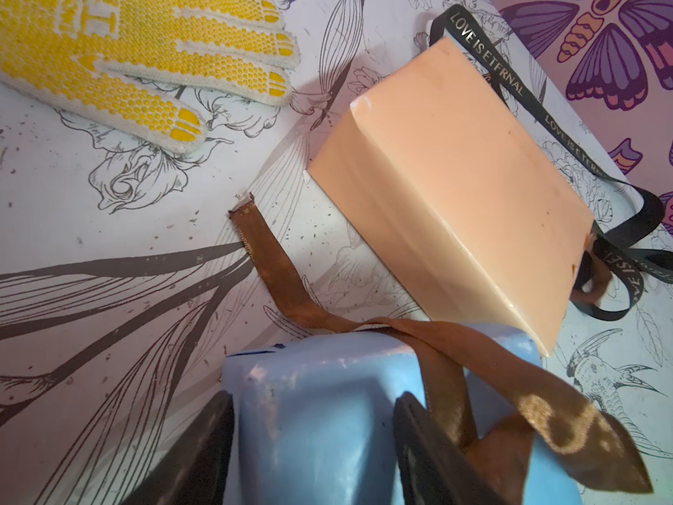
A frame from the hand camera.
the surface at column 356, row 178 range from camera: 17.4 centimeters
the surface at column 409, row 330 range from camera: 11.9 centimeters
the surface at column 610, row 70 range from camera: 40.6 centimeters
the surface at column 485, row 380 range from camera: 10.4 centimeters
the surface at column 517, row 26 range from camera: 43.8 centimeters
